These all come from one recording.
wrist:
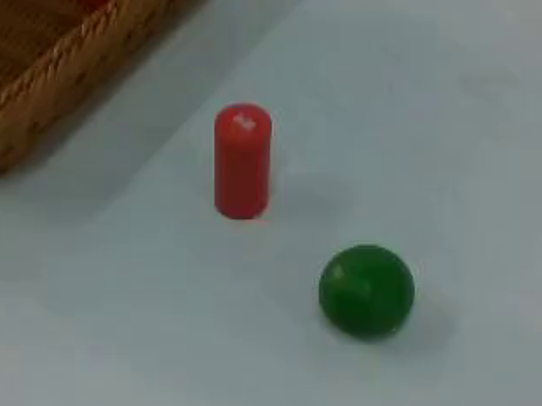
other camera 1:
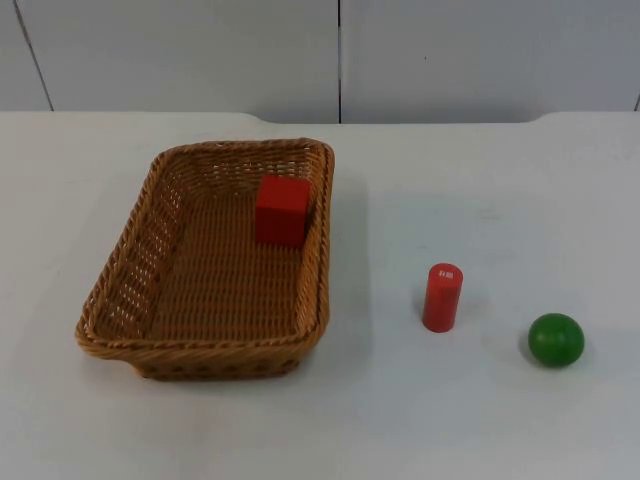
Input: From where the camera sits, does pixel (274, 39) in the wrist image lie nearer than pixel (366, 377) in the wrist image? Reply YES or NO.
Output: NO.
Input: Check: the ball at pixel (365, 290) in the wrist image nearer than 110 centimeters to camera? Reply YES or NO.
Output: YES.
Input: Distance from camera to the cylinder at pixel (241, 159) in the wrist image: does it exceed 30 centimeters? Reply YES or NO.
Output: YES.
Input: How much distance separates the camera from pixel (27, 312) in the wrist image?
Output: 51.5 centimeters.
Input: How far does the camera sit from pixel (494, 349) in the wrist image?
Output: 51.2 centimeters.
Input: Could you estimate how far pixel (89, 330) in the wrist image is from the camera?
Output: 50.9 centimeters.
